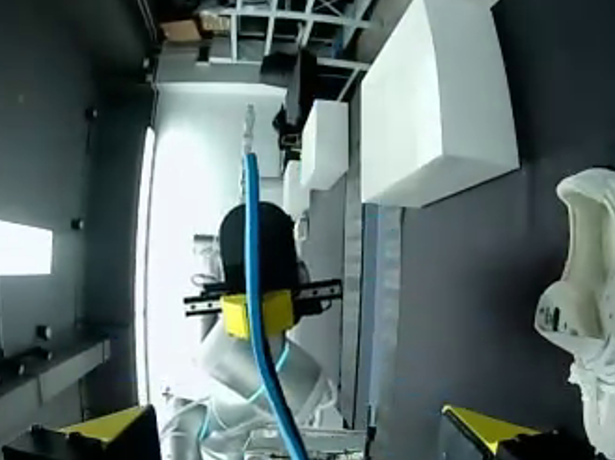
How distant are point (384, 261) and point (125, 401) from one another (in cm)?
483.3

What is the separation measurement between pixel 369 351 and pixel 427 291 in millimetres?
452

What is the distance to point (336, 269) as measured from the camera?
5.549 feet

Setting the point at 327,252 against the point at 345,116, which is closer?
the point at 345,116

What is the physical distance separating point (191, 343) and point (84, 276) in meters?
1.702

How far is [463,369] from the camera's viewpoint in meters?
0.644

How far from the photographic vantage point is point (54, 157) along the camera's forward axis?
144.02 inches

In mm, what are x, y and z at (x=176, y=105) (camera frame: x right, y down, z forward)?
(-1780, -1746, 4989)

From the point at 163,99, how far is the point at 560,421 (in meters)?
5.557

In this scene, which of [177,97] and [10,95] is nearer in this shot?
[10,95]

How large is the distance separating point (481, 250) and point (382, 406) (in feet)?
2.028

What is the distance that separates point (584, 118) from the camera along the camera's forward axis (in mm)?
388

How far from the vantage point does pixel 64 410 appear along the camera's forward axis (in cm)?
371.0

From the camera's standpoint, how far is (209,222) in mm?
4845

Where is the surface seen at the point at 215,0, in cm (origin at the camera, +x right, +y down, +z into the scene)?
(-90.6, -234.3, 340.5)

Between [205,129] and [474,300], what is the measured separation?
4.862m

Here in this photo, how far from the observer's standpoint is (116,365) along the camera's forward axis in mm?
4526

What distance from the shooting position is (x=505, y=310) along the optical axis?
0.544 meters

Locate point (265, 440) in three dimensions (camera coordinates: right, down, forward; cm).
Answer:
(-23.5, 118.0, 197.0)

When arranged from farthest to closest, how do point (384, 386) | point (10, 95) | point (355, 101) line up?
point (10, 95) > point (355, 101) > point (384, 386)

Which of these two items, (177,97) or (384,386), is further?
(177,97)

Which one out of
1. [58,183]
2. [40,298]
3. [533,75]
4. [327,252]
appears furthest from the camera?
[58,183]

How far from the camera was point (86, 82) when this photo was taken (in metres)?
4.169
